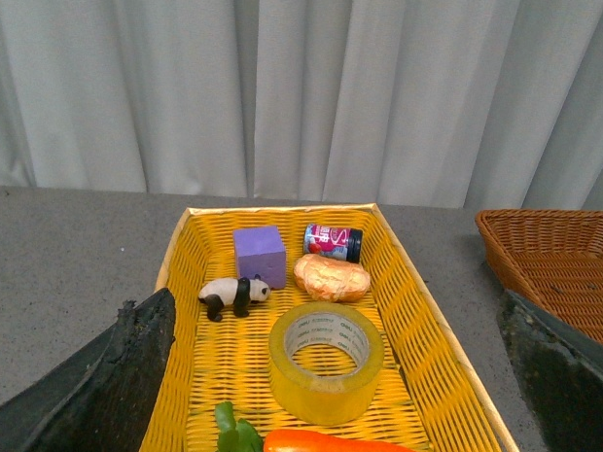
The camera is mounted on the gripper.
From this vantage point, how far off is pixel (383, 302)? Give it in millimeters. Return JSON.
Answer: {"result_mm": 472}
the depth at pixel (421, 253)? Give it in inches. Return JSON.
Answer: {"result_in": 23.5}
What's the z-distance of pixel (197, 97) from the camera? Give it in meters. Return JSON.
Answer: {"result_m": 0.607}
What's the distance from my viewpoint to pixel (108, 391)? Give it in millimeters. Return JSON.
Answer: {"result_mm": 69}
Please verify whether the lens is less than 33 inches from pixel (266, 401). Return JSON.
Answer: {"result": true}
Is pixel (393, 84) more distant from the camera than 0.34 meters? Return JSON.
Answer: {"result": true}
